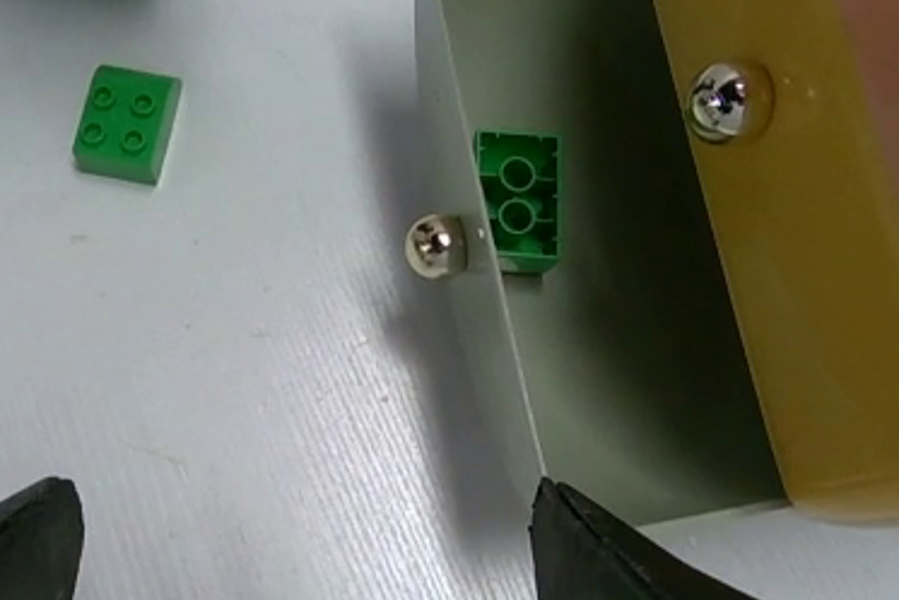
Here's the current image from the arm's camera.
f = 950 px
Question: Tell me how far into the scene the pulled-out grey-green drawer at (586, 338) sits, measured from the camera. [inches] Round it. Leave out the unit.
Answer: 14

Question: Straight-line distance, gripper fingertips to the yellow drawer at (779, 242)? [inches] Round it. Leave out the unit.
Answer: 6

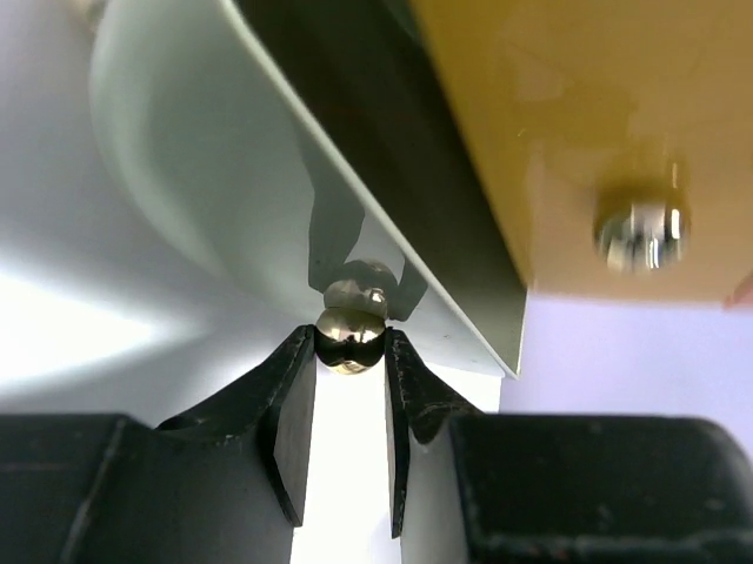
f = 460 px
Question: Tell me how far into the scene the yellow drawer at (565, 128) sits, measured from the camera. [inches] Round it. Leave out the unit.
Answer: 4

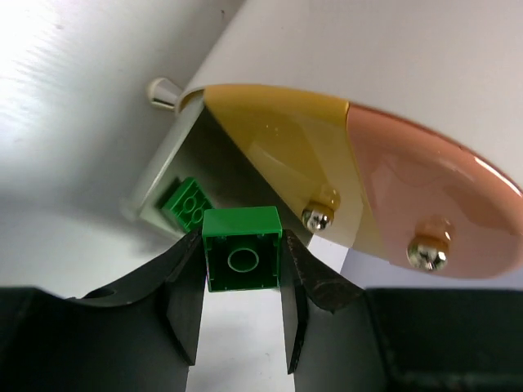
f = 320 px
Question: Tell me how far into the scene the green lego at (242, 250) sits, measured from the camera. [inches] Round it. Leave out the unit.
Answer: 5

